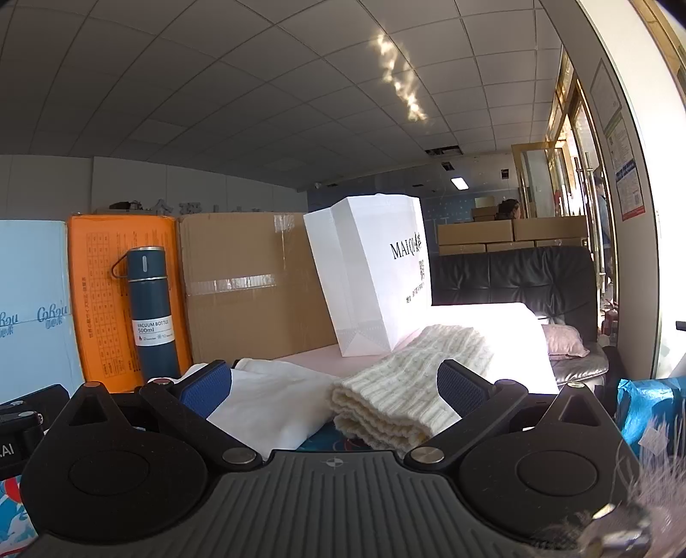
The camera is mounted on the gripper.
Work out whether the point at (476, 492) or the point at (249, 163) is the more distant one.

point at (249, 163)

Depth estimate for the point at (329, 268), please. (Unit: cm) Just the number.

55

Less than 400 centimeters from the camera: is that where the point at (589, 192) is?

Yes.

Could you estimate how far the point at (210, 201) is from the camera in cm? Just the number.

453

